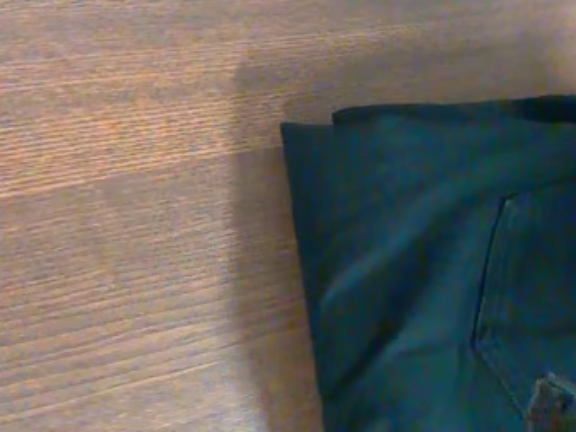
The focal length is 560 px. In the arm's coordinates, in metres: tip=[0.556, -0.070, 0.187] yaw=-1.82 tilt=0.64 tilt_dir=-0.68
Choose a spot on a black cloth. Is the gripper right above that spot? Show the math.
Black cloth: at (547, 234)
Going straight down, the gripper lands at: (146, 319)
Offset right in the image ≈ 0.185 m
Offset up in the image ≈ 0.045 m
Image right, in the arm's axes = (cos(yaw), sin(yaw)) = (cos(-1.82), sin(-1.82)) = (-0.247, -0.969)
Image up, in the arm's axes = (-sin(yaw), cos(yaw)) = (0.969, -0.247)
Move = offset right * image right + offset up * image up = 0.185 * (-0.247, -0.969) + 0.045 * (0.969, -0.247) = (-0.002, -0.190) m
Target = tip + move = (0.556, -0.070) + (-0.002, -0.190) = (0.554, -0.260) m
Distance to move = sqrt((-0.002)^2 + (-0.190)^2) = 0.190 m
Lined up (within 0.02 m)? 0.190 >= 0.02, so no
